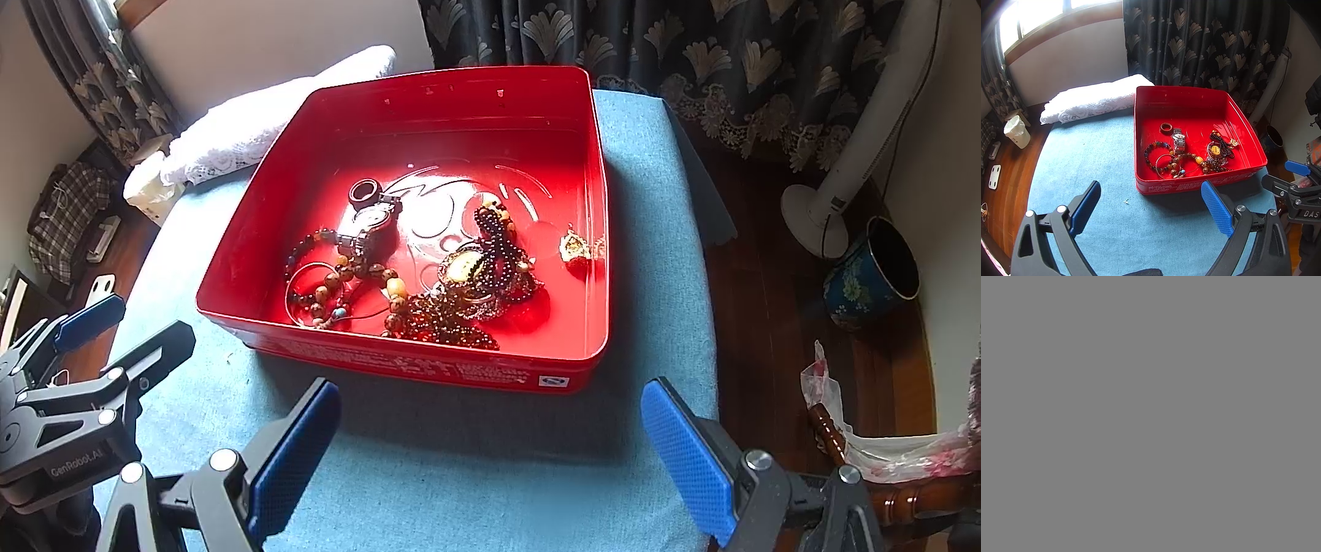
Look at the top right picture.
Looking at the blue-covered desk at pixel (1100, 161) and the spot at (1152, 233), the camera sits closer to the spot at (1152, 233).
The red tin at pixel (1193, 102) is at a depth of 331 millimetres.
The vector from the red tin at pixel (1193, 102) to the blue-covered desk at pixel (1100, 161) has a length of 278 millimetres.
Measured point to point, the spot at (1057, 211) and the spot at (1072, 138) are 258 millimetres apart.
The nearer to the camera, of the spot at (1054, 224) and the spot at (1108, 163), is the spot at (1054, 224).
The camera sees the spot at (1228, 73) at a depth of 750 millimetres.
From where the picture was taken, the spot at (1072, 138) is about 272 millimetres away.
